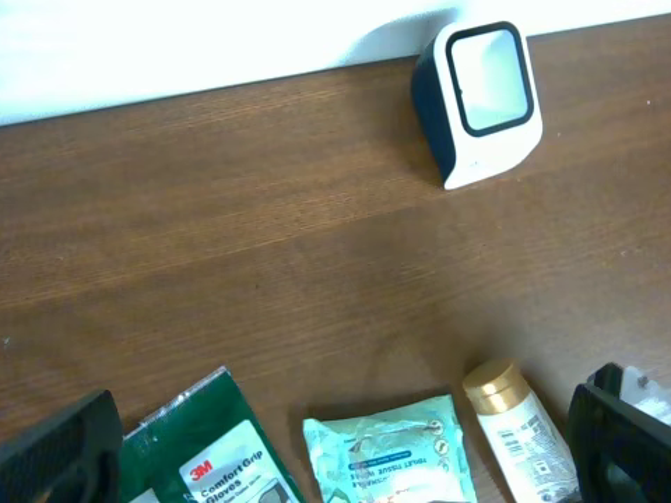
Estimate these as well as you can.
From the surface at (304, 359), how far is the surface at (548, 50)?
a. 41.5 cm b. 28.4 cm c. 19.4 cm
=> a.
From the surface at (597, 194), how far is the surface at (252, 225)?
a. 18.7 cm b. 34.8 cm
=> b.
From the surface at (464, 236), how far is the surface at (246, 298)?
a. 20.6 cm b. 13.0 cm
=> a.
